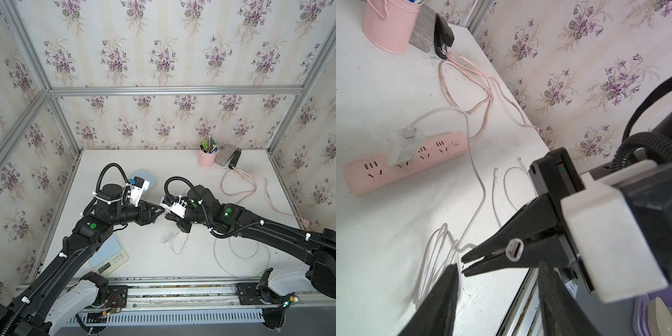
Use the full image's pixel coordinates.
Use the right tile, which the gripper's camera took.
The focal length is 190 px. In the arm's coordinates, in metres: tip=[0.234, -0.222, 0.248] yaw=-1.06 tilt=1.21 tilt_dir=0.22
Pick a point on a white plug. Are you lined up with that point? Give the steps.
White plug: at (514, 249)
Spot straight below the gripper: (500, 272)
Error right in the picture ≈ 0.029 m
Error up in the picture ≈ 0.019 m
Picture right, in the arm's axes = (cos(yaw), sin(yaw)) = (cos(-1.06), sin(-1.06)) = (0.489, -0.872)
Picture up, in the arm's axes = (-sin(yaw), cos(yaw)) = (0.872, 0.489)
Move = error right * picture right + error up * picture up = 0.029 * (0.489, -0.872) + 0.019 * (0.872, 0.489) = (0.031, -0.016) m
New position = tip + move = (0.234, -0.222) + (0.031, -0.016) = (0.265, -0.238) m
Distance to move = sqrt(0.031^2 + (-0.016)^2) = 0.035 m
Lined up (within 0.02 m)? 0.035 >= 0.02, so no
